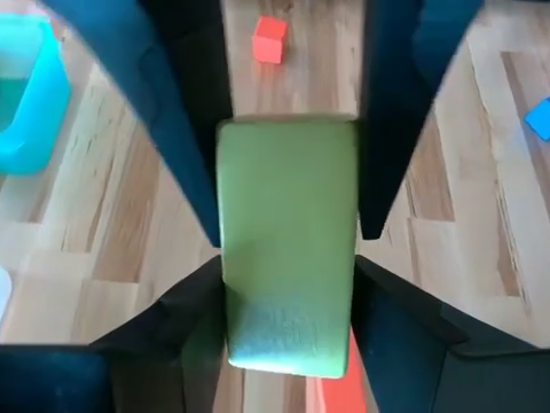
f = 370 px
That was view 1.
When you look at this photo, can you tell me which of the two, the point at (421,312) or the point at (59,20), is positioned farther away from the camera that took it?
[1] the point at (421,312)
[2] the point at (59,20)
[2] the point at (59,20)
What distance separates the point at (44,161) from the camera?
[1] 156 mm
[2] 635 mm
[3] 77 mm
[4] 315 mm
[4] 315 mm
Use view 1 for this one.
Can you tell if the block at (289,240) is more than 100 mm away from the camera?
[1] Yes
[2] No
[2] No
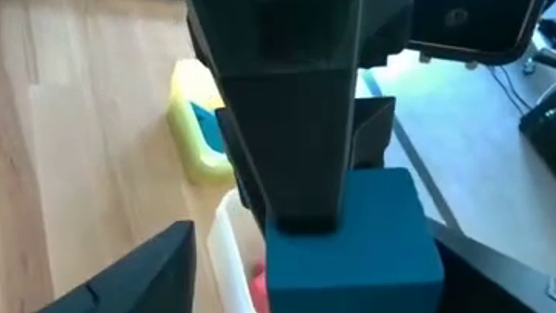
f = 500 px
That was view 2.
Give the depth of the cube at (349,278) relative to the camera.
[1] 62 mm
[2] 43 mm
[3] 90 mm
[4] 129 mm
[3] 90 mm
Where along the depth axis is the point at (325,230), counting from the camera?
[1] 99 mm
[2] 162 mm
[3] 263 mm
[1] 99 mm
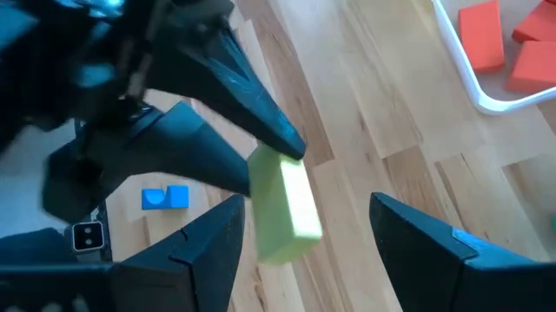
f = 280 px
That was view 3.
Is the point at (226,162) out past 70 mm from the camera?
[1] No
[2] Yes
[2] Yes
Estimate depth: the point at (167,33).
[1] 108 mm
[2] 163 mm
[1] 108 mm
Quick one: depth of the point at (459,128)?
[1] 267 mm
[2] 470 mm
[1] 267 mm
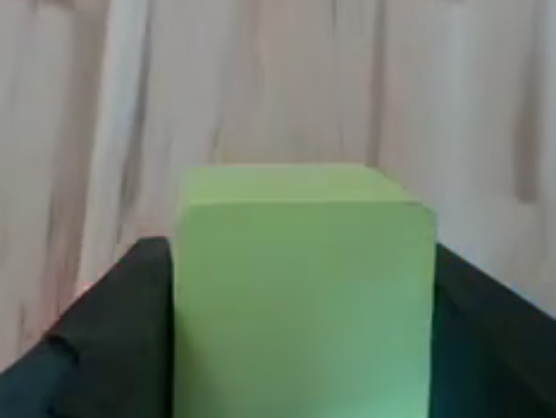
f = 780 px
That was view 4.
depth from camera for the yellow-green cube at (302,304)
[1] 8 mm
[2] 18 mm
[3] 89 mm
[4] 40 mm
[3] 89 mm
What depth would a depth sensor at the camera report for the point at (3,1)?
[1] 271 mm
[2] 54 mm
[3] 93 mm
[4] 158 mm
[4] 158 mm
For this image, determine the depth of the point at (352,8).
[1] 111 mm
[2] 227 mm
[2] 227 mm
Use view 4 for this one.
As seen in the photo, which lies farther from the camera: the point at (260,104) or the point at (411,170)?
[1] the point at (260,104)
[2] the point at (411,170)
[2] the point at (411,170)
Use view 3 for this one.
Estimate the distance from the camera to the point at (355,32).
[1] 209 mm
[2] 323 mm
[2] 323 mm
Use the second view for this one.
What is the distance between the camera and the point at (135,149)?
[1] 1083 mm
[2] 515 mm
[2] 515 mm
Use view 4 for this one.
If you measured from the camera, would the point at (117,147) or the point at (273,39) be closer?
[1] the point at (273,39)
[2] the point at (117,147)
[2] the point at (117,147)
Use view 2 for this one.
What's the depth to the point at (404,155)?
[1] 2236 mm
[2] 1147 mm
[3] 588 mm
[1] 2236 mm
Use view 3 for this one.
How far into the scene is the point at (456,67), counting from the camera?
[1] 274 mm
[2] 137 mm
[1] 274 mm
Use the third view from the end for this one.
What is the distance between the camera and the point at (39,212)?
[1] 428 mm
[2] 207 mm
[1] 428 mm
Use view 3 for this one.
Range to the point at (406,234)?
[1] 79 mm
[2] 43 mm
[1] 79 mm
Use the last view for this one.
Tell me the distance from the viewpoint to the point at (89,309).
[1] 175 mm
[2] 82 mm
[2] 82 mm
